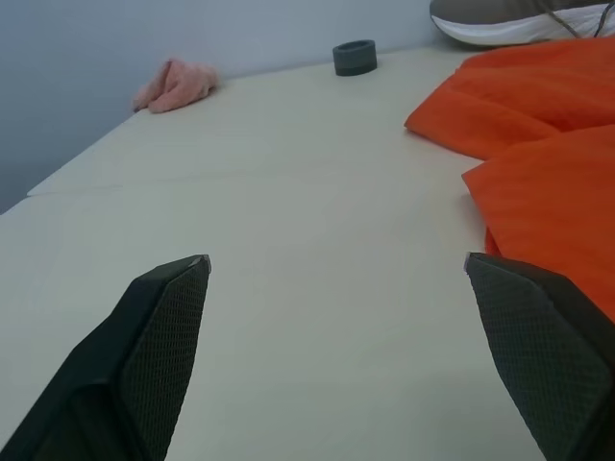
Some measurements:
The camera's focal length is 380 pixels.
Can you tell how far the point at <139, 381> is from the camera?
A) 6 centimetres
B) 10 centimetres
A
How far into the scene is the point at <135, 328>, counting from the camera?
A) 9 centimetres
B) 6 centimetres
B
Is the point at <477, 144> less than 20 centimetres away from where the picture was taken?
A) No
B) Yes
A
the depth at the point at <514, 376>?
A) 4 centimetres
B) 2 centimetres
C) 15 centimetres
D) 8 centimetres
D
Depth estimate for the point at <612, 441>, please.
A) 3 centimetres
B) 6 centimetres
B
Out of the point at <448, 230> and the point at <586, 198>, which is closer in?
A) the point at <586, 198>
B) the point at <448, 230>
A
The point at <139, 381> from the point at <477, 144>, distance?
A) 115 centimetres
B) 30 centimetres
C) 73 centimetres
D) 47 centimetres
B
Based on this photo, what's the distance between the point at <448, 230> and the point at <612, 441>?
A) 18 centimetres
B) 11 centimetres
A
